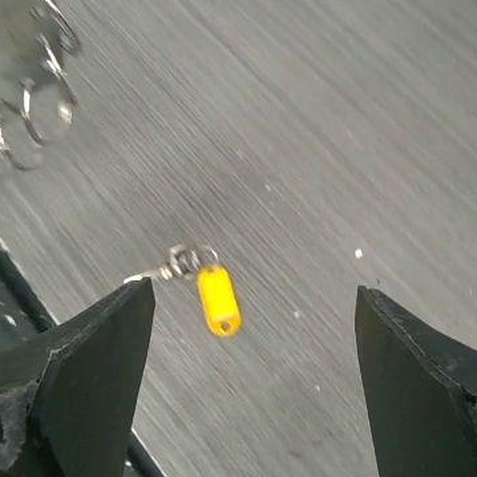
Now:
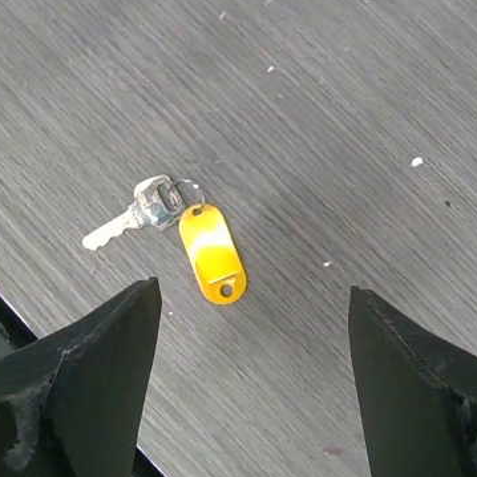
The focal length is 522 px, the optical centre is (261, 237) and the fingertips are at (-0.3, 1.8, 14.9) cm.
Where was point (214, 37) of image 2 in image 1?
[233, 165]
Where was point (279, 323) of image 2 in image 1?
[261, 353]
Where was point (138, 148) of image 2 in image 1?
[175, 226]
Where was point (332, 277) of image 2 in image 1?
[300, 323]
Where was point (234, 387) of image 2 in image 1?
[224, 399]
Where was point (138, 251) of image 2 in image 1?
[164, 294]
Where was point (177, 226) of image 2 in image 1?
[195, 280]
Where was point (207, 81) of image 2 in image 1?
[227, 191]
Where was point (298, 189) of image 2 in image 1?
[280, 263]
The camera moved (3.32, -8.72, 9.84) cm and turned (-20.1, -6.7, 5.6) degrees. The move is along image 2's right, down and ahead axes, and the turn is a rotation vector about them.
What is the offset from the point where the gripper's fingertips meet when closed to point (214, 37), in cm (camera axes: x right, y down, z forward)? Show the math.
Same point in image 1: (233, 165)
Lens distortion: small
Without the rotation = (233, 165) rotated by (20.1, 6.7, -5.6) degrees = (277, -39)
Disparity in y = -39 - 37 = -76 px
Pixels from centre = -39 - 237 = -276 px
Depth = (focal length * move down - pixels from centre * move ahead) / disparity = (522 * (-8.72) - (-276) * 9.84) / (-76) = (-4551.84 - (-2715.84)) / (-76) = -1836 / (-76) = 24.2 cm
Right of the camera = (x - centre x) * depth / focal length = (214 - 261) * 24.2 / 522 = -2.2 cm
Down from the camera = (y - centre y) * depth / focal length = (37 - 237) * 24.2 / 522 = -9.3 cm
Offset = (right, down, depth) - fingertips = (-2.2, -9.3, 24.2) - (-0.3, 1.8, 14.9) = (-1.9, -11.1, 9.3) cm
Would closing now pinch that exact spot? no
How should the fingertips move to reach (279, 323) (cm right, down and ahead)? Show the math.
Same point in image 1: (261, 353)
Lens distortion: small
Without the rotation = (261, 353) rotated by (20.1, 6.7, -5.6) degrees = (325, 164)
Disparity in y = 164 - 323 = -159 px
Pixels from centre = 164 - 237 = -73 px
Depth = (focal length * move down - pixels from centre * move ahead) / disparity = (522 * (-8.72) - (-73) * 9.84) / (-159) = (-4551.84 - (-718.32)) / (-159) = -3833.52 / (-159) = 24.1 cm
Right of the camera = (x - centre x) * depth / focal length = (279 - 261) * 24.1 / 522 = 0.8 cm
Down from the camera = (y - centre y) * depth / focal length = (323 - 237) * 24.1 / 522 = 4.0 cm
Offset = (right, down, depth) - fingertips = (0.8, 4.0, 24.1) - (-0.3, 1.8, 14.9) = (1.1, 2.2, 9.2) cm
Would closing now pinch that exact spot? no
